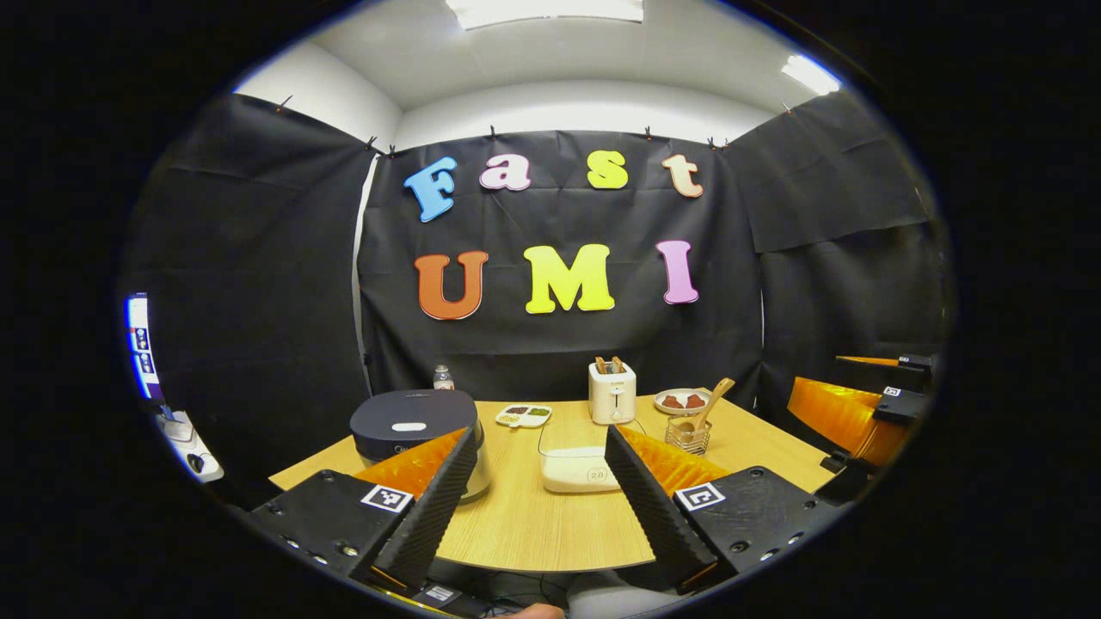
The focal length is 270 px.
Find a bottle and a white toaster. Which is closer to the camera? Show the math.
Bottle: at (441, 379), depth ~ 76.1 cm
White toaster: at (609, 385), depth ~ 67.7 cm
Depths: 67.7 < 76.1
Closer to the camera: white toaster
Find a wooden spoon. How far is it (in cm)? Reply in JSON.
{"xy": [693, 424], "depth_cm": 45.5}
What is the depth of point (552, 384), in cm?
101.0
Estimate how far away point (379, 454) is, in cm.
27.3
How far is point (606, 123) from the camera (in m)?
1.053
